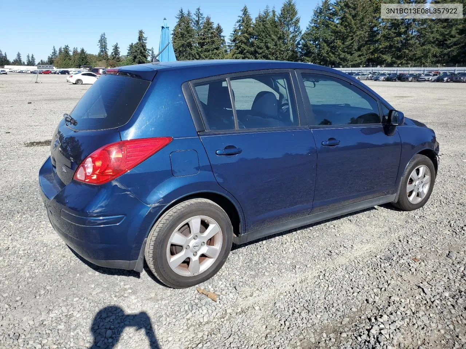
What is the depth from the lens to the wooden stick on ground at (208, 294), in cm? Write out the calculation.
Edge pixels: (197, 287), (218, 299)
Real size across the view ~ 18.8 cm
Size in pixels = sqrt((218 - 197)**2 + (299 - 287)**2) = 24 px
Focal length ~ 390 px
Distance = focal length * real size / size in pixels = 390 * 18.8 / 24 = 305.5 cm
